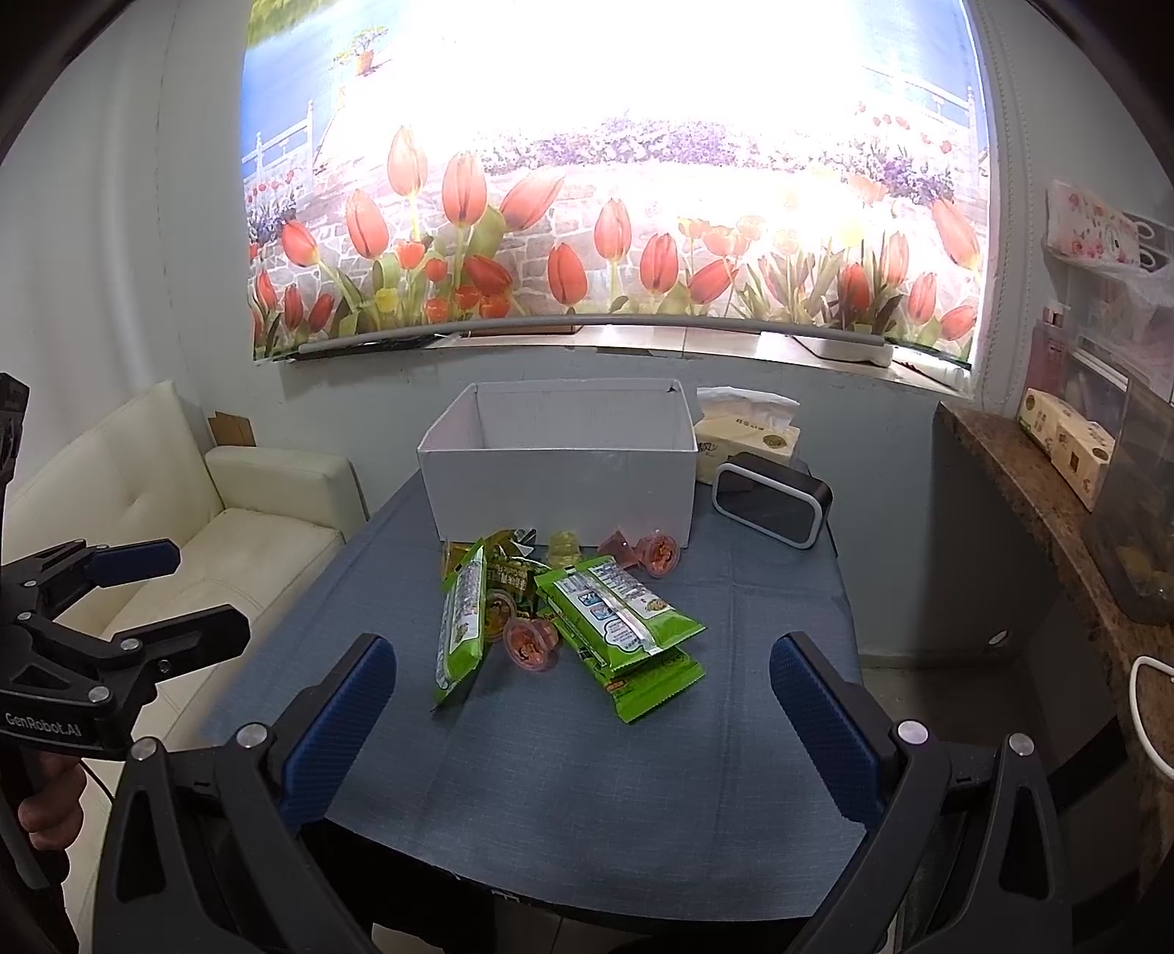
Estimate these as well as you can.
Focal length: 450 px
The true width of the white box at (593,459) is 28 centimetres.
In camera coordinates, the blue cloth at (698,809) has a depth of 25 centimetres.
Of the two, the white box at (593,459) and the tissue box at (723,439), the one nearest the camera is the white box.
